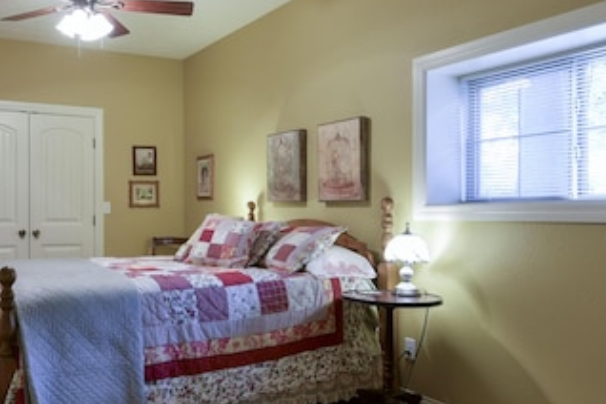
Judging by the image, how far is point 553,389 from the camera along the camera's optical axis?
9.45 ft

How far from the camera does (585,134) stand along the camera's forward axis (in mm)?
3102

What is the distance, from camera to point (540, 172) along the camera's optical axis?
3.29 m

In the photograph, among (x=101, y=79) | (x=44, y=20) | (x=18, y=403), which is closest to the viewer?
(x=18, y=403)

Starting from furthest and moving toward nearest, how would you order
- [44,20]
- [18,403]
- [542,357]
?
[44,20] → [542,357] → [18,403]

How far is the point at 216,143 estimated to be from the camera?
18.3 ft

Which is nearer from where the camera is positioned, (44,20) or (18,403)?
(18,403)

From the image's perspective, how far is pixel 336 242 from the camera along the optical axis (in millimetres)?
3935

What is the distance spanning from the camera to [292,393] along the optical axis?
131 inches

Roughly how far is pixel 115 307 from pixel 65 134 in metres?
3.31

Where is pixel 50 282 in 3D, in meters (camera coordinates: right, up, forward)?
(-1.19, -0.38, 2.77)

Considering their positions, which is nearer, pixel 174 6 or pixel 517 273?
pixel 517 273

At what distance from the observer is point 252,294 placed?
321cm

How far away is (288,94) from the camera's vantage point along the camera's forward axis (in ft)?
15.2

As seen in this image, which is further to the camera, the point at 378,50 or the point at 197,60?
the point at 197,60

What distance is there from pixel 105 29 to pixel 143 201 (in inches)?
95.2

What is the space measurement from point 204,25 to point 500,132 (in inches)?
107

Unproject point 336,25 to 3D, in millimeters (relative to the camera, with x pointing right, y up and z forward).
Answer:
(194, 1140, 4177)

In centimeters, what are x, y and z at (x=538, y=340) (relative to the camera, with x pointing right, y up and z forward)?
(105, -63, 295)

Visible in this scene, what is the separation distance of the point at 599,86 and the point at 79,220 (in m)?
4.32

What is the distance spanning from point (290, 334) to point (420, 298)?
2.28ft

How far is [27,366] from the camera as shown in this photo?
2437 mm

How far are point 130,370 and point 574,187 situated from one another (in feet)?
7.39
